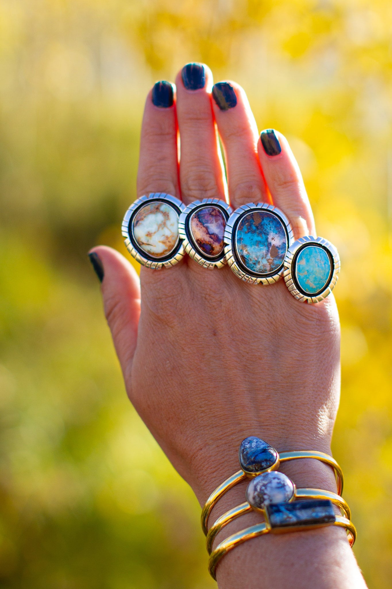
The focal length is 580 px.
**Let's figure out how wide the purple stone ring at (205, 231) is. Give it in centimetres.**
2.0cm.

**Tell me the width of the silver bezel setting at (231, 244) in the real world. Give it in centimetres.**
2.9cm.

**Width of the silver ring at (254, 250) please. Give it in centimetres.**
2.9cm.

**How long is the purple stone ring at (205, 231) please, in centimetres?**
3.0cm.

